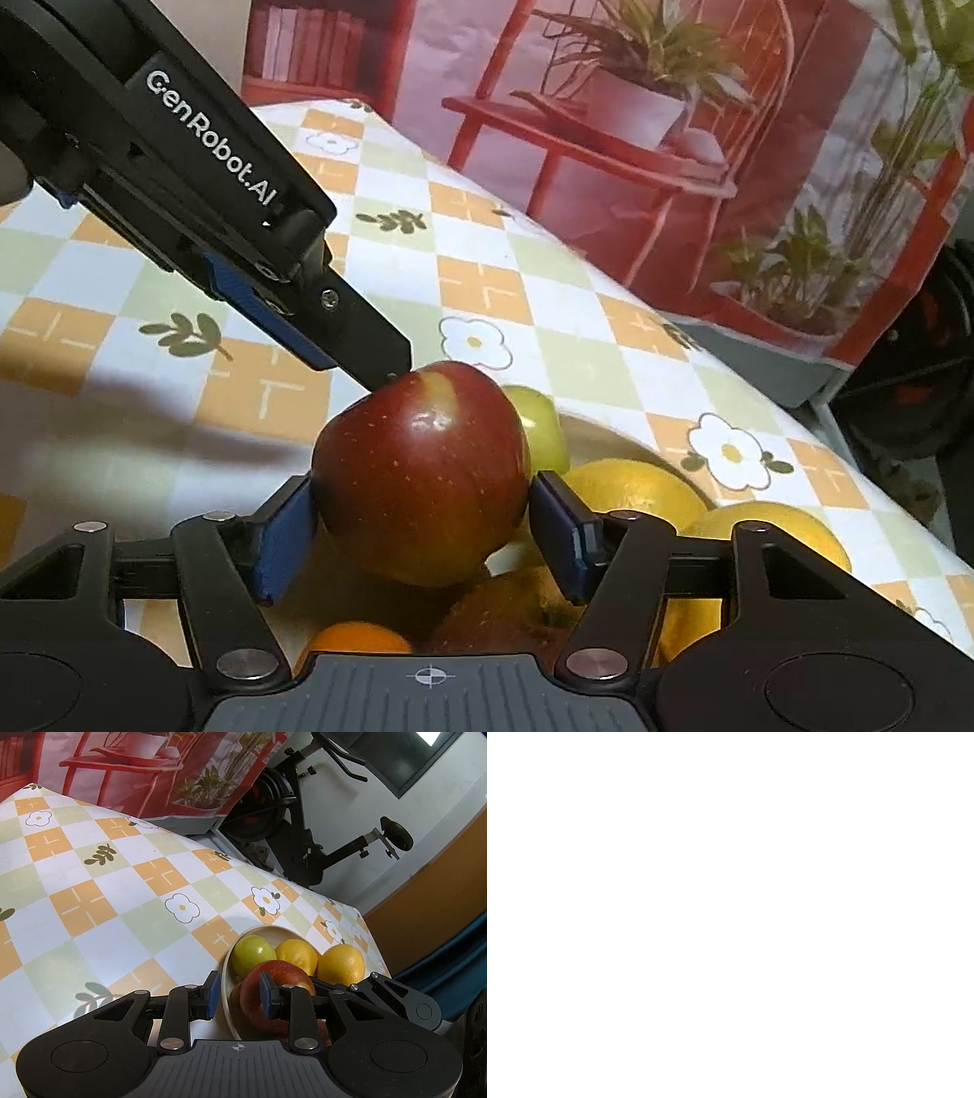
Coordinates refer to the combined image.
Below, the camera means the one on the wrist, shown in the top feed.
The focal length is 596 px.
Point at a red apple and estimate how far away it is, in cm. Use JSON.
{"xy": [423, 472], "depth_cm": 12.3}
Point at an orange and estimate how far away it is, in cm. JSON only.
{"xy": [356, 638], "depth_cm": 15.0}
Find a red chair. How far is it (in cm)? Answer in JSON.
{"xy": [568, 140], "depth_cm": 77.6}
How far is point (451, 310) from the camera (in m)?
0.333
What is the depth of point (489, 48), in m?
0.696
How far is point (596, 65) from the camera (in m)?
0.701
